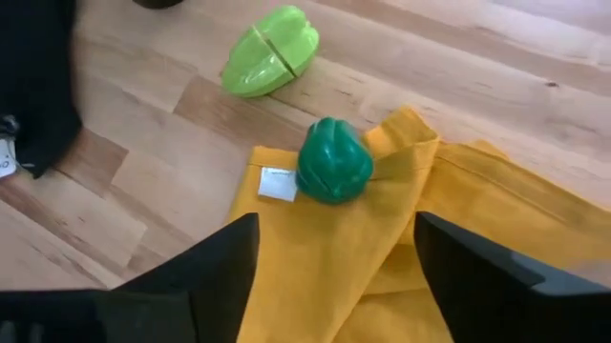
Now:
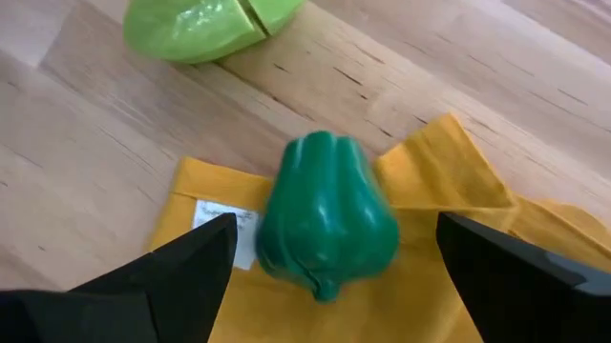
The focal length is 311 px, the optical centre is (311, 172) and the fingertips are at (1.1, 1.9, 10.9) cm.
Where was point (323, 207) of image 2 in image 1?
[327, 149]
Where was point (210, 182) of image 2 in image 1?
[268, 157]
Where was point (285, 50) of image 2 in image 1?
[306, 84]
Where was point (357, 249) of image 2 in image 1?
[346, 165]
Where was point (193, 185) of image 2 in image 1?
[259, 159]
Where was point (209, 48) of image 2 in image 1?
[264, 83]
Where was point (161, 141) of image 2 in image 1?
[239, 142]
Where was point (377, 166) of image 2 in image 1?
[364, 138]
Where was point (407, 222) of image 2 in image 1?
[383, 164]
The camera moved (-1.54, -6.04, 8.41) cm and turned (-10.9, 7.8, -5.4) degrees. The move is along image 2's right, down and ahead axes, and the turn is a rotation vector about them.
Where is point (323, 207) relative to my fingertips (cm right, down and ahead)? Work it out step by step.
In image 1: (327, 149)
Lens distortion: small
Without the rotation = (327, 149) rotated by (10.9, -7.8, 5.4) degrees = (289, 87)
Disparity in y = 87 - 207 = -120 px
Pixels from centre = 87 - 172 = -85 px
Depth = (focal length × move down - pixels from centre × move ahead) / disparity = (311 × (-6.04) - (-85) × 8.41) / (-120) = (-1878.44 - (-714.85)) / (-120) = -1163.59 / (-120) = 9.7 cm
Right of the camera = (x - centre x) × depth / focal length = (323 - 311) × 9.7 / 311 = 0.4 cm
Down from the camera = (y - centre y) × depth / focal length = (207 - 172) × 9.7 / 311 = 1.1 cm
Offset = (right, down, depth) - fingertips = (0.4, 1.1, 9.7) - (1.1, 1.9, 10.9) = (-0.7, -0.8, -1.2) cm
If I closed now, would that point be between the fingertips? maybe
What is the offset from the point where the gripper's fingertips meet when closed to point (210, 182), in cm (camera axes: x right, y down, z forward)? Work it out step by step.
In image 1: (268, 157)
Lens distortion: small
Without the rotation = (268, 157) rotated by (10.9, -7.8, 5.4) degrees = (226, 89)
Disparity in y = 89 - 182 = -93 px
Pixels from centre = 89 - 172 = -83 px
Depth = (focal length × move down - pixels from centre × move ahead) / disparity = (311 × (-6.04) - (-83) × 8.41) / (-93) = (-1878.44 - (-698.03)) / (-93) = -1180.41 / (-93) = 12.7 cm
Right of the camera = (x - centre x) × depth / focal length = (210 - 311) × 12.7 / 311 = -4.1 cm
Down from the camera = (y - centre y) × depth / focal length = (182 - 172) × 12.7 / 311 = 0.4 cm
Offset = (right, down, depth) - fingertips = (-4.1, 0.4, 12.7) - (1.1, 1.9, 10.9) = (-5.2, -1.5, 1.8) cm
If I closed now, would that point be between the fingertips? no
